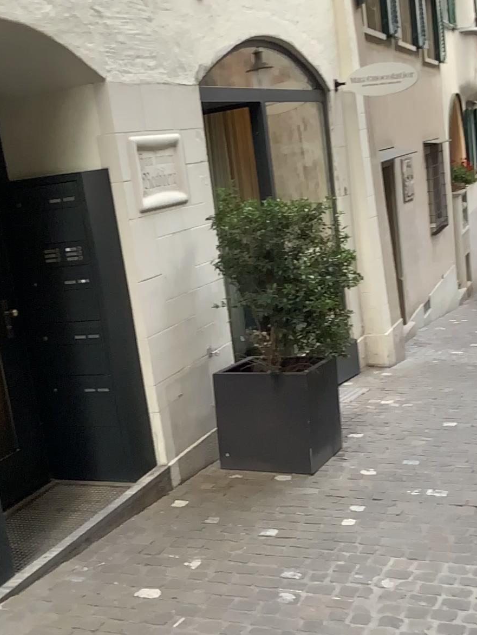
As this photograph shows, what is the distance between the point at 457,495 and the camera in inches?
174

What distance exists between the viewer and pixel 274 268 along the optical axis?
491cm

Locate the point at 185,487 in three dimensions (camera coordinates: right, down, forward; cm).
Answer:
(-30, 97, 487)

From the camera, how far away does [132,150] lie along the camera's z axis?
479 cm

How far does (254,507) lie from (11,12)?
263cm

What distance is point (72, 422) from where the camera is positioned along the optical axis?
4.79 metres

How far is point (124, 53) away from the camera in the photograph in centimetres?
470

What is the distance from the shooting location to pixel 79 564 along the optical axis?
3.88m

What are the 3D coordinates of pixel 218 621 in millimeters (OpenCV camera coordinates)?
(-76, 1150, 3214)

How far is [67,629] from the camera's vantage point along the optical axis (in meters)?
3.22

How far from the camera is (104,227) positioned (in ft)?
15.1

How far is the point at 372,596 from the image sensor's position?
3.33 metres

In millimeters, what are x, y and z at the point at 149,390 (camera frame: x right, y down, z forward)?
(-497, 404, 4789)
